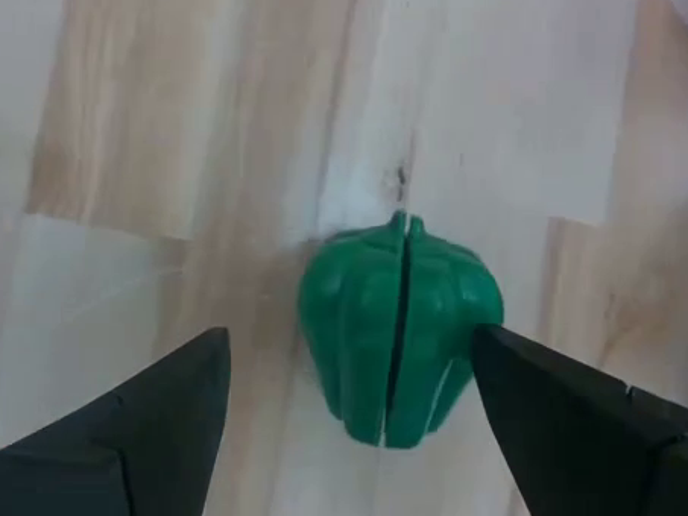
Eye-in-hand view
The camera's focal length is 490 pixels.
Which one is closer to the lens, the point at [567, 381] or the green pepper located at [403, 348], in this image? Between the green pepper located at [403, 348] and the point at [567, 381], the nearer to the camera turns out to be the point at [567, 381].
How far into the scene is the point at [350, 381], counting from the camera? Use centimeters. The distance from the camera to the point at [350, 381] is 11.6 cm.
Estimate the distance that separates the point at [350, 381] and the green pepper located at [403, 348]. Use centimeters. The Euclidean distance from the point at [350, 381] to the green pepper located at [403, 348] measures 1.5 cm.
